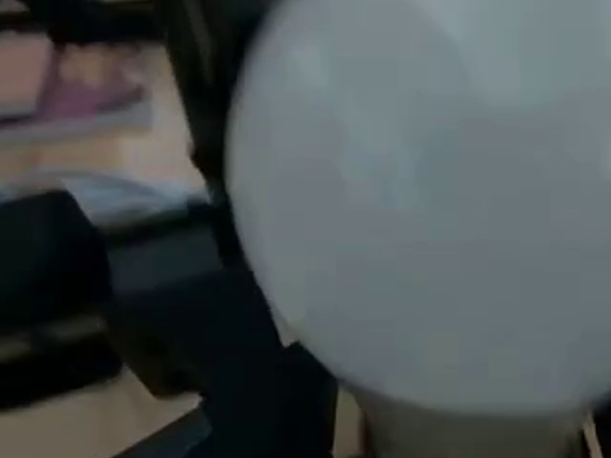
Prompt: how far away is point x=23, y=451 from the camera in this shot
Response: It's 20.8 cm away.

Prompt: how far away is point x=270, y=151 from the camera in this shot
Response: It's 6.2 cm away.

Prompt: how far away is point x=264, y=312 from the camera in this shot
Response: It's 12.7 cm away.

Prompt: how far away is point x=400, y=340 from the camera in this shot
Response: It's 6.0 cm away.

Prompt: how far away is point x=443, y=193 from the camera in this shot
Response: It's 5.7 cm away.

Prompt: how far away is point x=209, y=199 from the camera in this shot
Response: It's 14.1 cm away.

